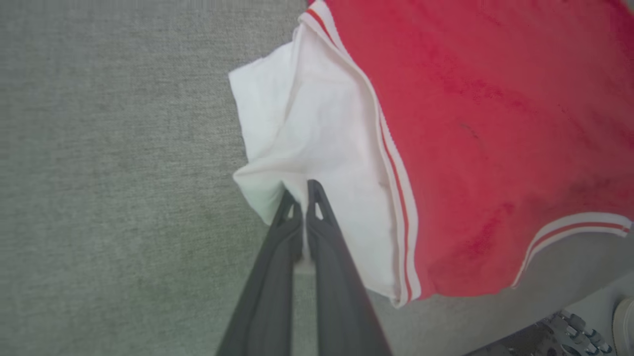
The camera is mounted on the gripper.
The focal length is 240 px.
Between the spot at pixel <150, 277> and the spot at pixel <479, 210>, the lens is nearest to the spot at pixel <150, 277>.
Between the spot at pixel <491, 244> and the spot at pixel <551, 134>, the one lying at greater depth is the spot at pixel <551, 134>.
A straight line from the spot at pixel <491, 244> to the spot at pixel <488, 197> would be 1.2 in long.
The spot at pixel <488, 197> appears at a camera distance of 6.0 in.
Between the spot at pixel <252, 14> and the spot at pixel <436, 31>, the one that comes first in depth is the spot at pixel <252, 14>.
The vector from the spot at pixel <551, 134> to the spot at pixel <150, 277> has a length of 10.8 in.
